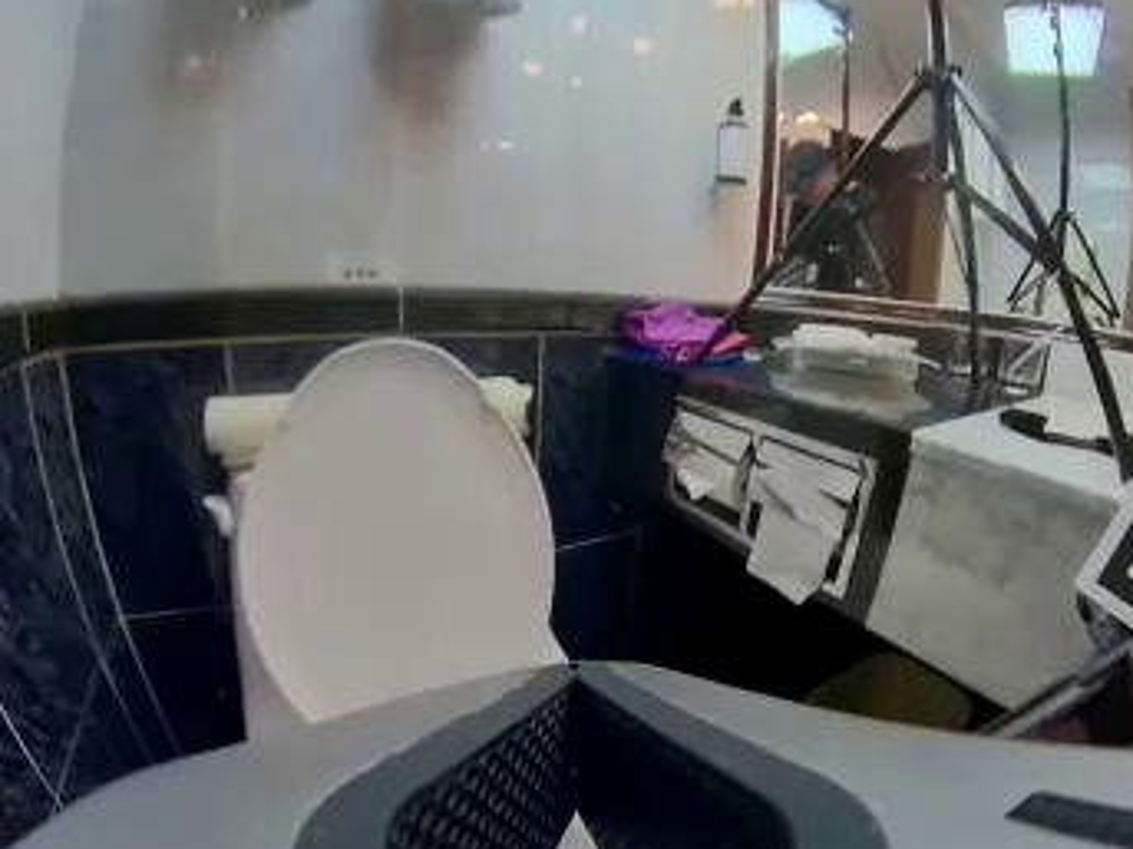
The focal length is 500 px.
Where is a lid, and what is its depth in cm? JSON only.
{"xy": [394, 546], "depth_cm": 52.5}
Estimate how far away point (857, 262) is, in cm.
99.3
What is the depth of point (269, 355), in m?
0.612
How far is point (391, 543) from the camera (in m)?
0.523
